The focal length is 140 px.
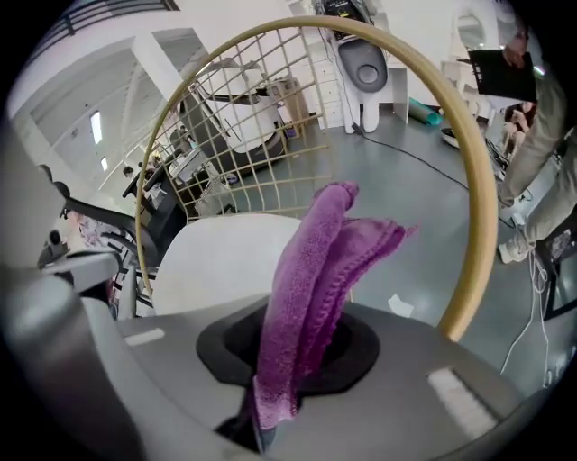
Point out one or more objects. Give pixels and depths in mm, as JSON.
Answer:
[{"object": "purple cloth", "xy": [316, 271], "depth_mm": 63}]

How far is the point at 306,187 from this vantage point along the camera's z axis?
932mm

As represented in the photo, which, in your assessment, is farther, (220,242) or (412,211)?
(412,211)

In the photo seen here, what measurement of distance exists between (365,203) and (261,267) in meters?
0.729

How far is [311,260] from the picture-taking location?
0.210ft

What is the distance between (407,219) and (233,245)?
0.784 metres

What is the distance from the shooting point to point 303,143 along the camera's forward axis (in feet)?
4.245

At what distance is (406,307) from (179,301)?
701 mm

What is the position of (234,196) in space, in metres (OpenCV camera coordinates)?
(-0.518, -0.282, 1.185)

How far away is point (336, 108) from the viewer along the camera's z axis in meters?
1.112

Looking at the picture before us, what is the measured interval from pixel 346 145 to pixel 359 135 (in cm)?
22.7

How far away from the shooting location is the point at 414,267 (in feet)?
1.451

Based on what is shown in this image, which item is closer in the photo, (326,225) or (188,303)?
(326,225)

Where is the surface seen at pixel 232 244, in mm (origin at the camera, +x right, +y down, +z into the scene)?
(-113, 33, 248)

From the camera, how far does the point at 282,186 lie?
3.352ft

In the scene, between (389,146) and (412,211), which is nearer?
(412,211)

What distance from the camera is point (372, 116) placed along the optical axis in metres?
0.937

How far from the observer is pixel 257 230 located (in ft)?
0.789
